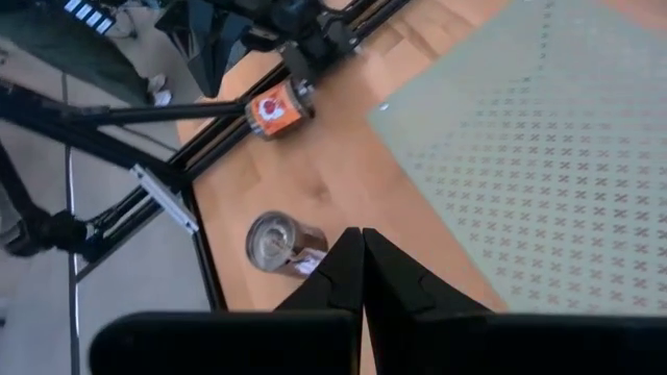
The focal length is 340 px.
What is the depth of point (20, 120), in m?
0.44
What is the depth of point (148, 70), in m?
2.56
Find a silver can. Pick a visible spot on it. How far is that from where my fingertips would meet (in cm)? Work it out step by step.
Where the fingertips would meet: pixel (364, 242), depth ≈ 10.9 cm
Silver can: pixel (286, 244), depth ≈ 40.6 cm
Ahead = object depth - fingertip depth = 40.6 - 10.9 = 29.7 cm
Right of the fingertips ≈ -6.5 cm
Down from the fingertips ≈ 5.2 cm
Straight-line distance = sqrt(ahead^2 + right^2 + down^2) = sqrt(29.7^2 + (-6.5)^2 + 5.2^2) = 30.8 cm
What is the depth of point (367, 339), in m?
0.41
